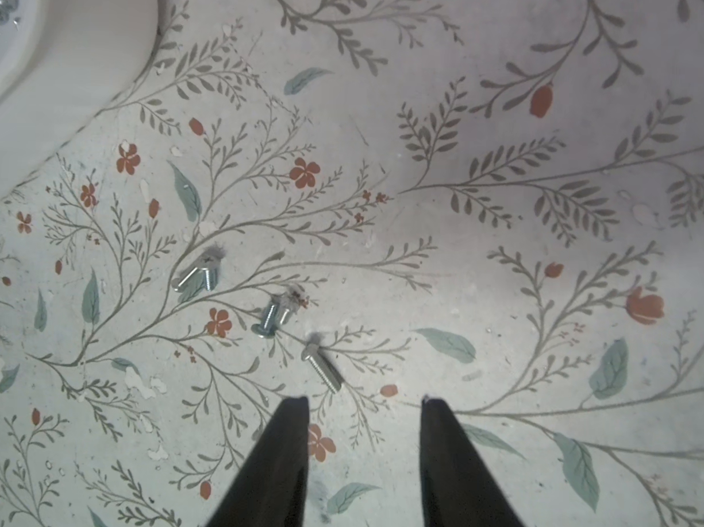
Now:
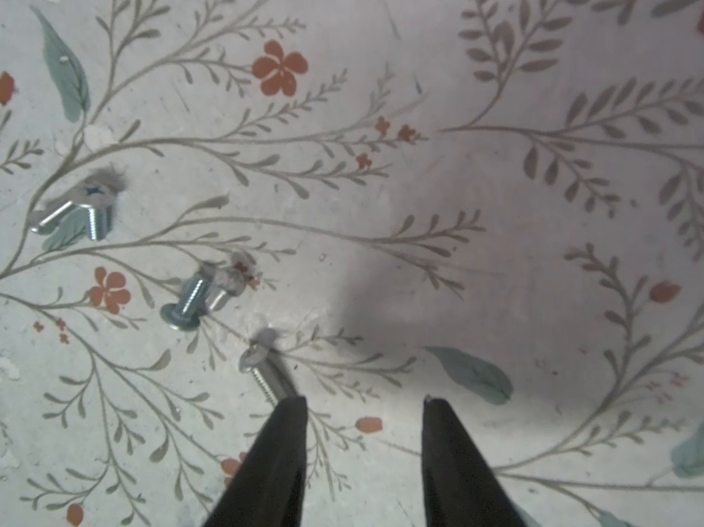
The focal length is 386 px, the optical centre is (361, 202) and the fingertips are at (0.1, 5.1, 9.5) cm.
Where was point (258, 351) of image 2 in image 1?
[312, 349]
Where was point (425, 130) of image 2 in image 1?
[391, 193]
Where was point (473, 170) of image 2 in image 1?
[422, 212]
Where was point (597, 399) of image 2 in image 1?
[530, 350]
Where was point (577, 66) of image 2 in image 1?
[468, 144]
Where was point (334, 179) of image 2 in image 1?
[343, 231]
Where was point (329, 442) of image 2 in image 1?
[365, 407]
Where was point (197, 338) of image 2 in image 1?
[274, 346]
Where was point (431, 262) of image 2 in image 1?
[409, 273]
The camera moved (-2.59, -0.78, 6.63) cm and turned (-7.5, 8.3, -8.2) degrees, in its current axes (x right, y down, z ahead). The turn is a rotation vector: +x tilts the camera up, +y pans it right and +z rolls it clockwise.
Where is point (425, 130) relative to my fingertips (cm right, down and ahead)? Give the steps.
Same point in image 1: (391, 193)
Lens distortion: small
Without the rotation = (391, 193) rotated by (7.5, -8.3, 8.2) degrees = (340, 143)
Disparity in x = 340 - 425 = -85 px
Pixels from centre = 340 - 361 = -21 px
Depth = (focal length * move right - pixels from centre * move ahead) / disparity = (386 * (-2.59) - (-21) * 6.63) / (-85) = (-999.74 - (-139.23)) / (-85) = -860.51 / (-85) = 10.1 cm
Right of the camera = (x - centre x) * depth / focal length = (425 - 361) * 10.1 / 386 = 1.7 cm
Down from the camera = (y - centre y) * depth / focal length = (130 - 202) * 10.1 / 386 = -1.9 cm
From the fingertips = (right, down, depth) - fingertips = (1.7, -1.9, 10.1) - (0.1, 5.1, 9.5) = (1.6, -7.0, 0.6) cm
Between the fingers? no
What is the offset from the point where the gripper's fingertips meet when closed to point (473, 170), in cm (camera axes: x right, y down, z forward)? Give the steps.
Same point in image 1: (422, 212)
Lens distortion: small
Without the rotation = (422, 212) rotated by (7.5, -8.3, 8.2) degrees = (367, 166)
Disparity in x = 367 - 473 = -106 px
Pixels from centre = 367 - 361 = 6 px
Depth = (focal length * move right - pixels from centre * move ahead) / disparity = (386 * (-2.59) - 6 * 6.63) / (-106) = (-999.74 - 39.78) / (-106) = -1039.52 / (-106) = 9.8 cm
Right of the camera = (x - centre x) * depth / focal length = (473 - 361) * 9.8 / 386 = 2.8 cm
Down from the camera = (y - centre y) * depth / focal length = (170 - 202) * 9.8 / 386 = -0.8 cm
From the fingertips = (right, down, depth) - fingertips = (2.8, -0.8, 9.8) - (0.1, 5.1, 9.5) = (2.7, -5.9, 0.3) cm
Between the fingers? no
